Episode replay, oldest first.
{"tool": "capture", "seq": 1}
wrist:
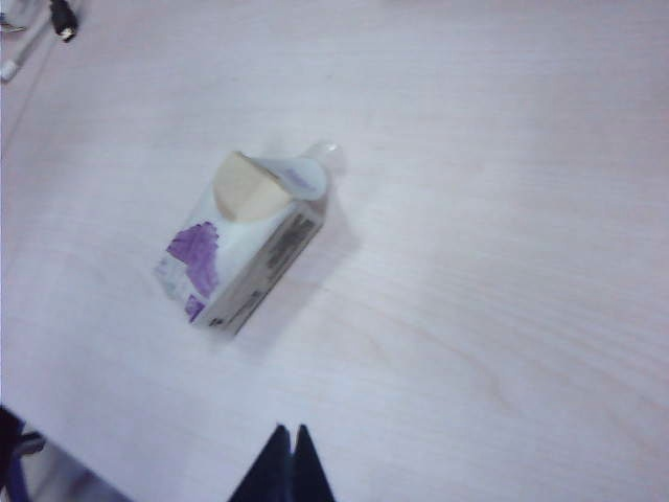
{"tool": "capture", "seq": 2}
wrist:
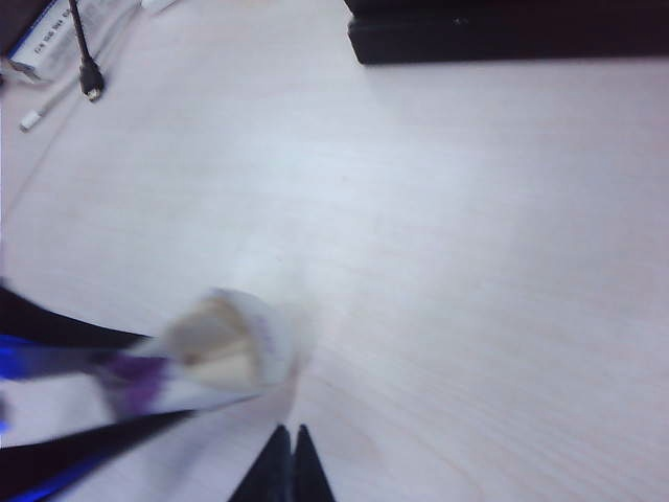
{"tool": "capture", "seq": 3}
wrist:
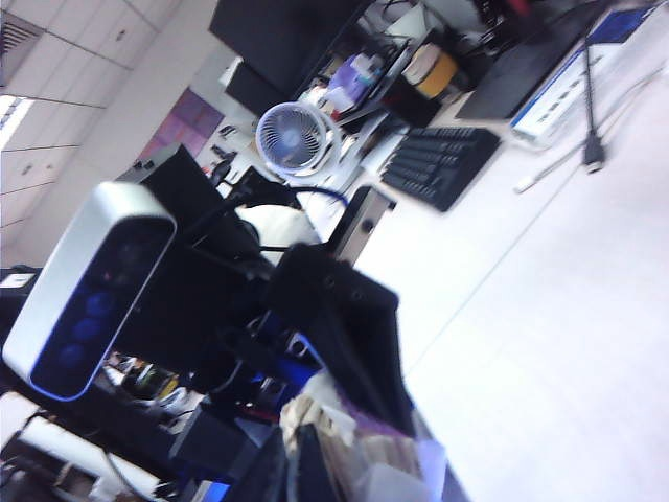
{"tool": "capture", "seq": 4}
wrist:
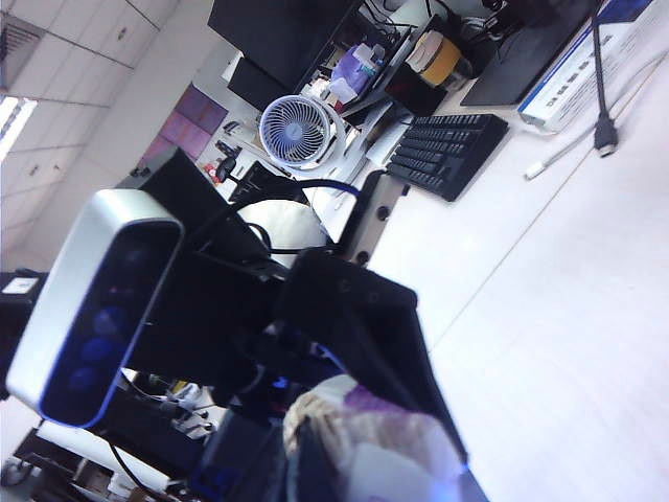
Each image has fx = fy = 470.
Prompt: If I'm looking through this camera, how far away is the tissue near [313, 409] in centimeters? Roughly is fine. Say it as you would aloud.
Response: Ten centimetres.

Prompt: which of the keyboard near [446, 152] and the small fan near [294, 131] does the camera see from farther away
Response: The small fan.

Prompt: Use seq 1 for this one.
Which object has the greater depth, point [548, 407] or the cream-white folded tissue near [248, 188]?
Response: The cream-white folded tissue near [248, 188].

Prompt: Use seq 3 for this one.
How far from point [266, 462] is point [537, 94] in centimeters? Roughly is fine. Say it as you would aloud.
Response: Sixty-seven centimetres.

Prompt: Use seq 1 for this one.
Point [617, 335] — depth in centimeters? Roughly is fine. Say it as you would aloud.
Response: Fifteen centimetres.

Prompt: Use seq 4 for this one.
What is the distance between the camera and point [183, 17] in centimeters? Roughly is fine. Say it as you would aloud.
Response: Five hundred fifteen centimetres.

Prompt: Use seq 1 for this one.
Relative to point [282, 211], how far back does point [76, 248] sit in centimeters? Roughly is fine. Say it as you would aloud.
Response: Eleven centimetres.

